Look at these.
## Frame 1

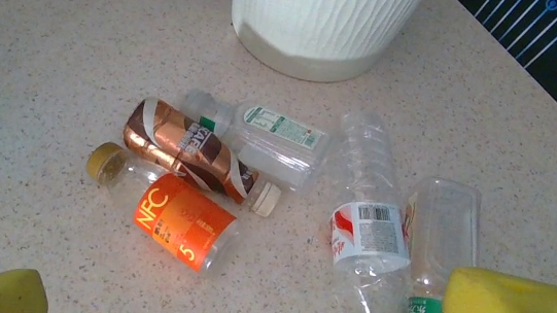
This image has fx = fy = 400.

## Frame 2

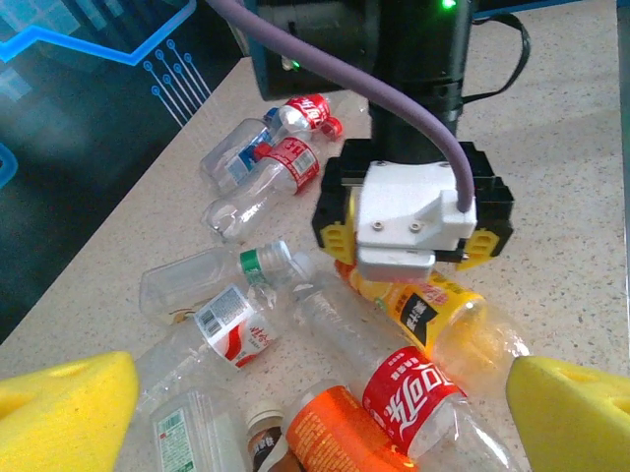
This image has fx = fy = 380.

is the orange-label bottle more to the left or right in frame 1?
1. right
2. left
2
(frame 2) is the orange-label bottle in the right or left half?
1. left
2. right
2
